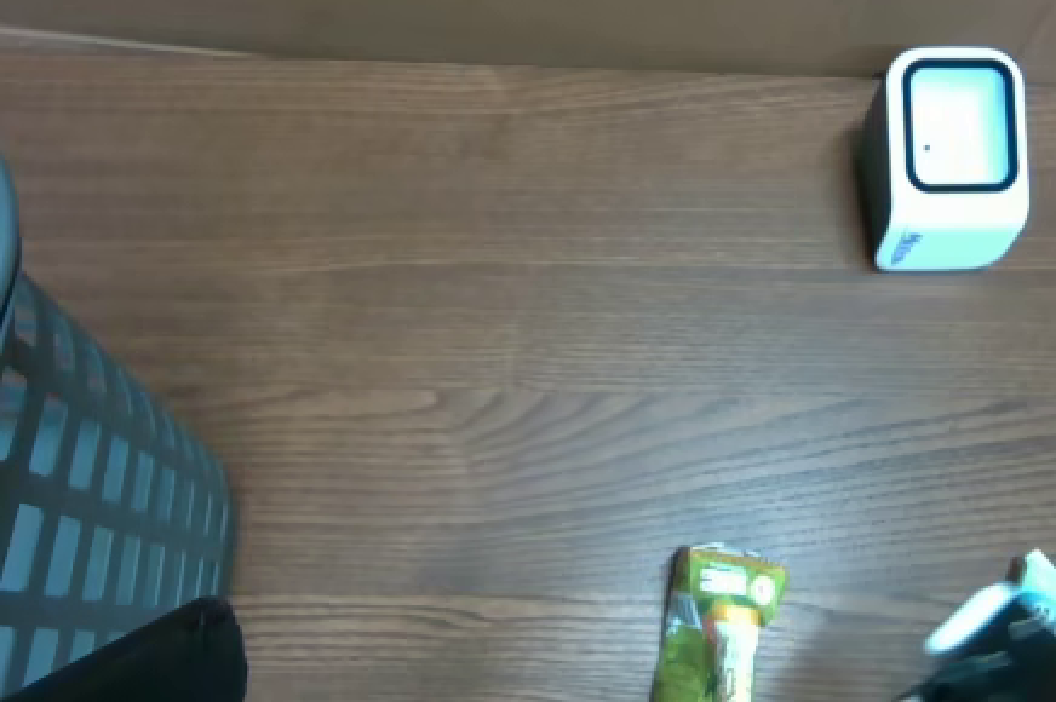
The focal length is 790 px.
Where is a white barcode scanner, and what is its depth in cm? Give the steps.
Location: (943, 144)
Edges: (943, 47), (943, 269)
Span in the image = 269 - 47 = 222 px
True span ~ 14.0 cm
Distance from the camera = focal length * true span / span in the image = 790 * 14.0 / 222 = 49.8 cm
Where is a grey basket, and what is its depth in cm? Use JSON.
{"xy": [49, 516], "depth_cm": 25.9}
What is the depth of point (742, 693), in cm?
40.4
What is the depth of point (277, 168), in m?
0.54
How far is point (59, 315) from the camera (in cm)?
27.5
